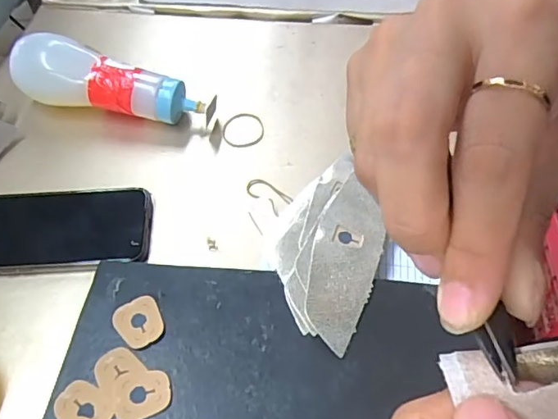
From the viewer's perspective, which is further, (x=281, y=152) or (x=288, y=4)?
(x=288, y=4)

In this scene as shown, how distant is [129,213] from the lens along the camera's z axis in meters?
0.47

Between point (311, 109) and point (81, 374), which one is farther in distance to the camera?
point (311, 109)

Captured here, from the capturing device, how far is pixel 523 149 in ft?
0.42

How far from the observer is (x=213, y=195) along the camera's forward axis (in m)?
0.49

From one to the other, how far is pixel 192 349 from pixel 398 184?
292 mm

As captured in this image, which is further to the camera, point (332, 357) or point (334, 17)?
point (334, 17)

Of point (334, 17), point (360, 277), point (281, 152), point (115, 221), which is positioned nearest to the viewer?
point (360, 277)

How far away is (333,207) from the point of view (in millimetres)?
442

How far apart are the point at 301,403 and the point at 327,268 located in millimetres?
101

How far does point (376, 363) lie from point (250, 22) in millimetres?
440

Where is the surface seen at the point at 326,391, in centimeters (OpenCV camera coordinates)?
(3.3, 12.5, 36.4)

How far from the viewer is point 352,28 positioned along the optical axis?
2.054 ft

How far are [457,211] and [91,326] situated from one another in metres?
0.34

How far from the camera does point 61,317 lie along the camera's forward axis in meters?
0.42

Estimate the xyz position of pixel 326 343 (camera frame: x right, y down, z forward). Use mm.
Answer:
(34, 97, 381)

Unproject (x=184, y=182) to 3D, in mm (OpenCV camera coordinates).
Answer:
(-91, -26, 504)

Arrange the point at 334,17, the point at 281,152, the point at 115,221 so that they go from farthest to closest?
the point at 334,17 > the point at 281,152 > the point at 115,221

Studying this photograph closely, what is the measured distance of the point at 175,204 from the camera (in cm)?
48.6

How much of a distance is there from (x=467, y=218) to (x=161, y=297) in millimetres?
314

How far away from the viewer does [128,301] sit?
405 mm

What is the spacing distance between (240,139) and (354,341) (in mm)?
240

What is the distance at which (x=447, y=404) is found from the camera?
13.6 cm
